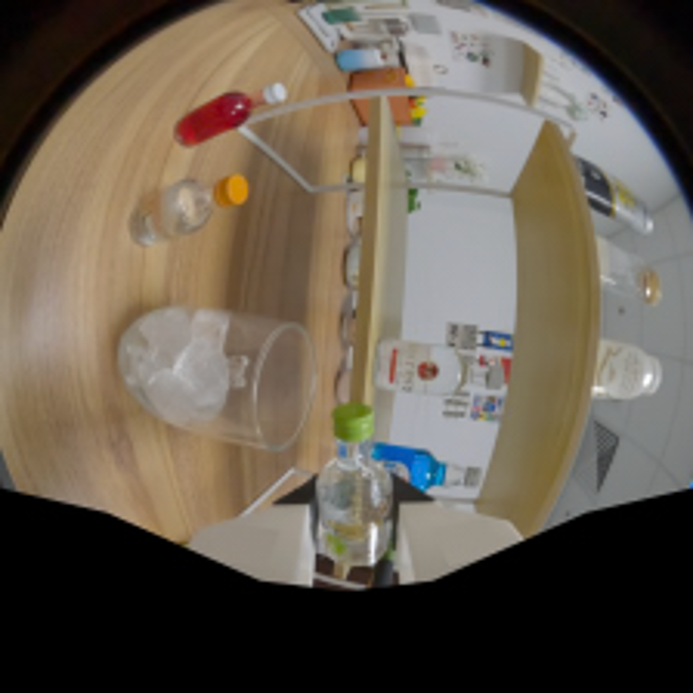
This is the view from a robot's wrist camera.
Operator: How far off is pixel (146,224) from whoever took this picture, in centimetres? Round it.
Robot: Close to 12 centimetres.
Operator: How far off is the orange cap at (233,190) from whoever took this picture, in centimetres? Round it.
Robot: Close to 12 centimetres.
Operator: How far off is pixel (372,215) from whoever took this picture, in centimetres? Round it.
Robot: Close to 17 centimetres.
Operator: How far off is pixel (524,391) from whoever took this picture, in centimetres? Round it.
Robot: Close to 25 centimetres.
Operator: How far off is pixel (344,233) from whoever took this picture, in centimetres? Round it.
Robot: Close to 57 centimetres.
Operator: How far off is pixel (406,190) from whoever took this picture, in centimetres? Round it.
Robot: Close to 32 centimetres.
